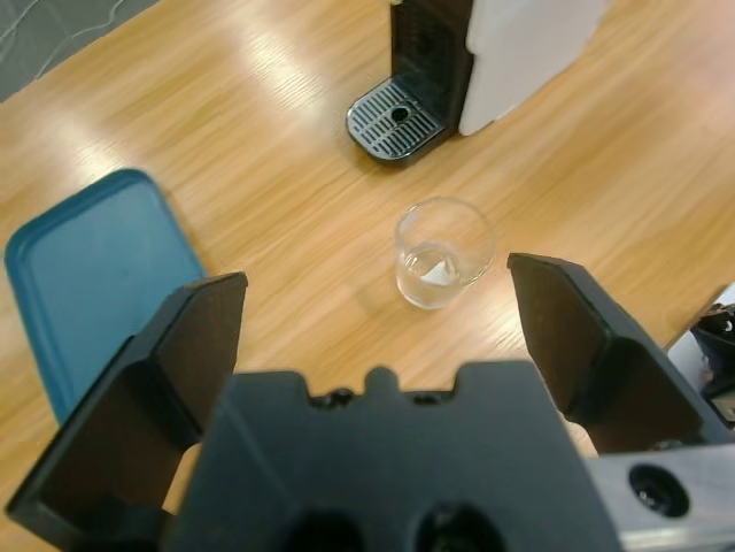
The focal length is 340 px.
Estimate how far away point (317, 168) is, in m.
0.360
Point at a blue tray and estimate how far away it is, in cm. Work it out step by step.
Position in the image: (93, 265)
Edge pixels: (27, 332), (185, 239)
Size in pixels = √((185 − 27)² + (332 − 239)²) = 183 px
True size ≈ 17.0 cm
Depth = focal length × true size / size in pixels = 340 × 17.0 / 183 = 31.6 cm
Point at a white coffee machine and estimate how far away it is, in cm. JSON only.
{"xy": [471, 58], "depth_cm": 26.8}
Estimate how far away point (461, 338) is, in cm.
31.0
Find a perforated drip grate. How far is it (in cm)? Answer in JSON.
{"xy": [388, 123], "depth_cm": 34.0}
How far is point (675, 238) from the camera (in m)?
0.326
